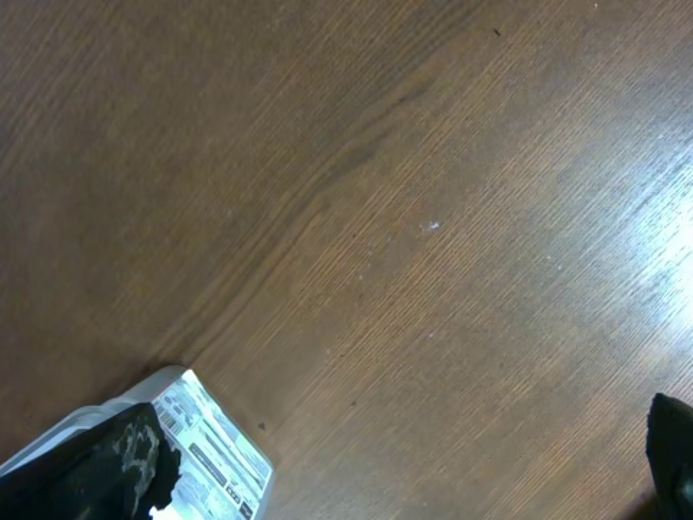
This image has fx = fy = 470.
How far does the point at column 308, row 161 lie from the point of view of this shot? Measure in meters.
0.302 m
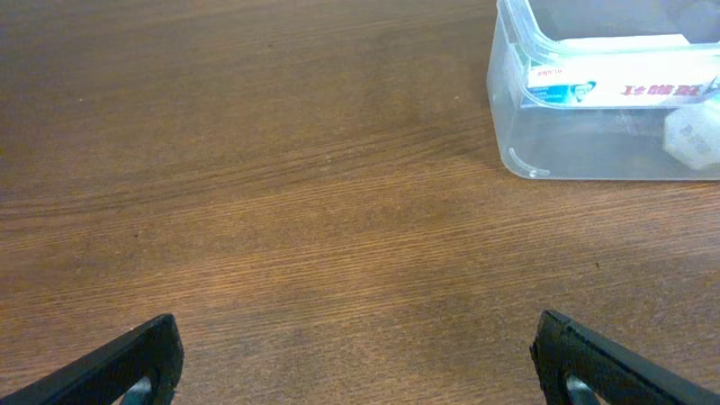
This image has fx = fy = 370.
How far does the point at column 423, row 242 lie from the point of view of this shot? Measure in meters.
0.223 m
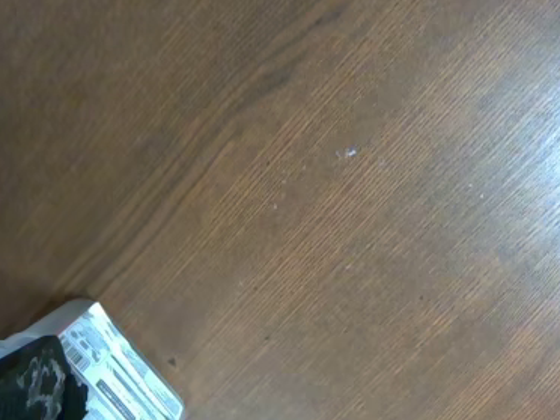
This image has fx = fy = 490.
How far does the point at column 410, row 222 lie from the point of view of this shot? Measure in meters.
0.308 m
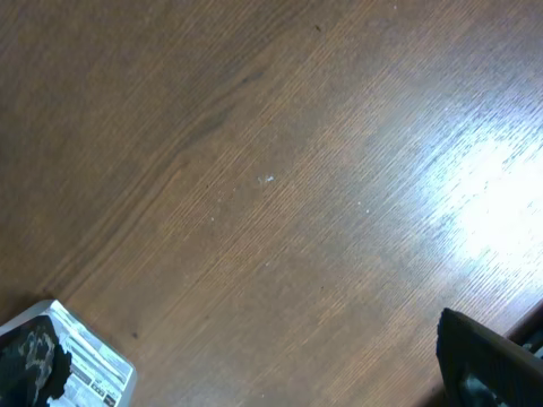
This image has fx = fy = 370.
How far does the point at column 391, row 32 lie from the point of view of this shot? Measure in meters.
0.297 m
